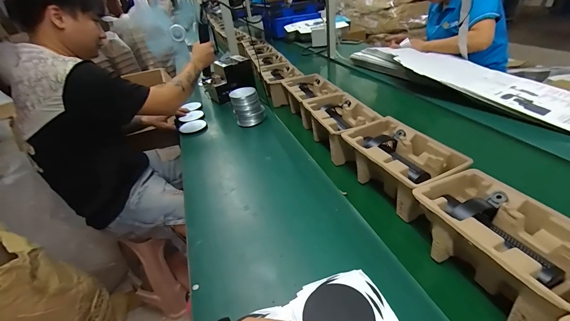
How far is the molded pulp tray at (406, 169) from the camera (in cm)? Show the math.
Opposite edges: (341, 136), (418, 203)
Physical span ≈ 22.9 cm
Span in pixels = √((418 − 341)² + (203 − 136)²) = 102 px
Focal length ≈ 270 px
Distance = focal length × physical span / span in pixels = 270 × 22.9 / 102 = 60.6 cm
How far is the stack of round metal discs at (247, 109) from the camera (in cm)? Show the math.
Opposite edges: (241, 87), (254, 126)
Physical span ≈ 14.6 cm
Span in pixels = √((254 − 241)² + (126 − 87)²) = 41 px
Distance = focal length × physical span / span in pixels = 270 × 14.6 / 41 = 96.1 cm
